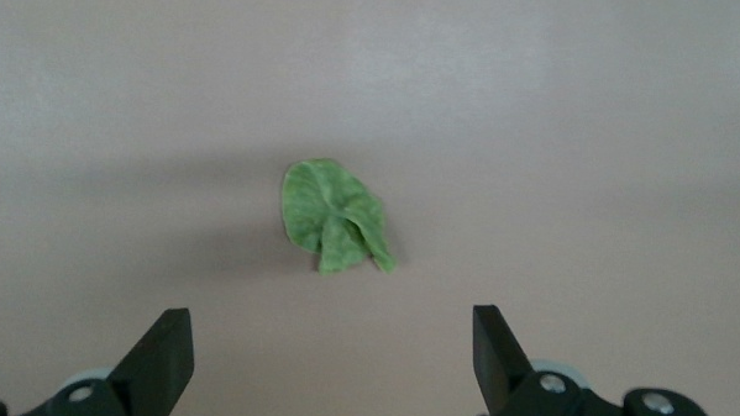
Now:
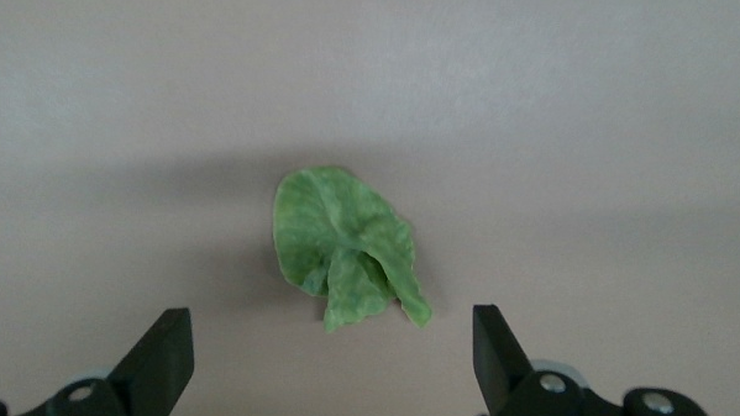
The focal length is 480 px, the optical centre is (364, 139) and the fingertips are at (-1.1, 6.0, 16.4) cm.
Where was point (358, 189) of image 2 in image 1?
[343, 175]
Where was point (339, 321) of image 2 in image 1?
[329, 268]
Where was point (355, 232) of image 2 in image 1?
[341, 205]
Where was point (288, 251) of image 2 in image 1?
[292, 220]
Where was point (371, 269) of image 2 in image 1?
[352, 232]
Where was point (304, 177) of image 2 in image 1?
[305, 166]
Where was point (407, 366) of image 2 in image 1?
[378, 302]
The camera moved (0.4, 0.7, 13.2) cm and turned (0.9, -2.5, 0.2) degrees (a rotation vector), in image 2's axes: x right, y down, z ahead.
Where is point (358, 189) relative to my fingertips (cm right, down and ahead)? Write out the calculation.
In image 1: (343, 175)
Lens distortion: small
Corrected for the turn = (343, 175) rotated by (-0.9, 2.5, -0.2) degrees = (364, 183)
Shift in x = 364 − 358 = 6 px, too small to triangulate
Depth ≈ 34.1 cm
Right of the camera = (x − centre x) × depth ÷ focal length = (358 − 364) × 34.1 ÷ 480 = -0.4 cm
Down from the camera = (y − centre y) × depth ÷ focal length = (189 − 139) × 34.1 ÷ 480 = 3.6 cm
Offset = (right, down, depth) − fingertips = (-0.4, 3.6, 34.1) − (-1.1, 6.0, 16.4) = (0.7, -2.4, 17.7) cm
Between the fingers? no
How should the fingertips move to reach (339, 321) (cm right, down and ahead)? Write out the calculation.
In image 1: (329, 268)
Lens distortion: small
Corrected for the turn = (329, 268) rotated by (-0.9, 2.5, -0.2) degrees = (350, 276)
Shift in y = 276 − 321 = -45 px
Pixels from centre = 276 − 139 = 137 px
Depth = (focal length × move down − pixels from centre × move ahead) ÷ shift = (480 × 0.7 − 137 × 13.2) ÷ (-45) = (336 − 1808.4) ÷ (-45) = -1472.4 ÷ (-45) = 32.7 cm
Right of the camera = (x − centre x) × depth ÷ focal length = (339 − 364) × 32.7 ÷ 480 = -1.7 cm
Down from the camera = (y − centre y) × depth ÷ focal length = (321 − 139) × 32.7 ÷ 480 = 12.4 cm
Offset = (right, down, depth) − fingertips = (-1.7, 12.4, 32.7) − (-1.1, 6.0, 16.4) = (-0.6, 6.4, 16.3) cm
Between the fingers? no
